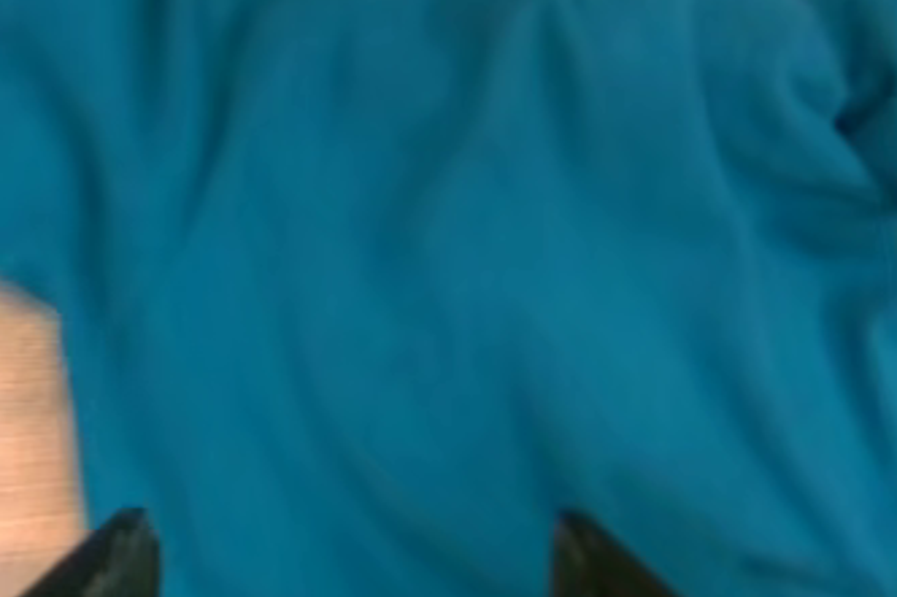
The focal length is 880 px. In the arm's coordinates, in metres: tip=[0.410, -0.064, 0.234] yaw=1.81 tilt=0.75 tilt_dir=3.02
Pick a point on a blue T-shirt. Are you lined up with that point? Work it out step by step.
Blue T-shirt: pixel (487, 236)
Spot straight below the gripper: (151, 476)
Gap right in the image ~ 0.138 m
Gap up in the image ~ 0.102 m
Image right, in the arm's axes = (cos(yaw), sin(yaw)) = (cos(1.81), sin(1.81)) = (-0.237, 0.972)
Image up, in the arm's axes = (-sin(yaw), cos(yaw)) = (-0.972, -0.237)
Move = gap right * image right + gap up * image up = 0.138 * (-0.237, 0.972) + 0.102 * (-0.972, -0.237) = (-0.132, 0.110) m
Goal = tip + move = (0.410, -0.064) + (-0.132, 0.110) = (0.278, 0.046) m
Length of the move = sqrt((-0.132)**2 + 0.110**2) = 0.172 m
Lined up (within 0.02 m)? 0.172 >= 0.02, so no
